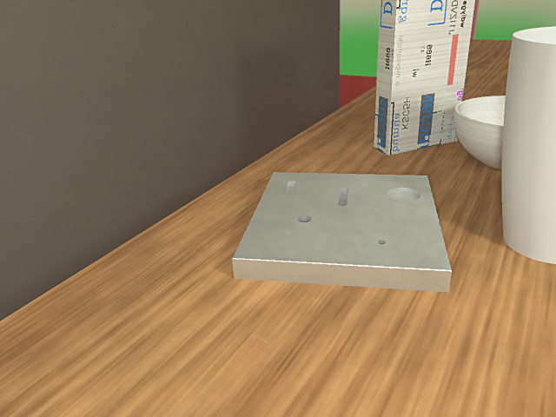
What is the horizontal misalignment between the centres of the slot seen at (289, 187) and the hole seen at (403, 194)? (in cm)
11 cm
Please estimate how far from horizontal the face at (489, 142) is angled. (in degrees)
77 degrees
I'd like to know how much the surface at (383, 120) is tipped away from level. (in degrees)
90 degrees
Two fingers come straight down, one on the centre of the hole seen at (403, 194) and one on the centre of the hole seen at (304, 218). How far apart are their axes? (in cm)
10 cm
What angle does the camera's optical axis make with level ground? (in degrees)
27 degrees
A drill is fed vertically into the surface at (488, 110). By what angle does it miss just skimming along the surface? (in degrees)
9 degrees
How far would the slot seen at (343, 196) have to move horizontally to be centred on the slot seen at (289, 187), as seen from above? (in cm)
5 cm
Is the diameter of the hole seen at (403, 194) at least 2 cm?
Yes
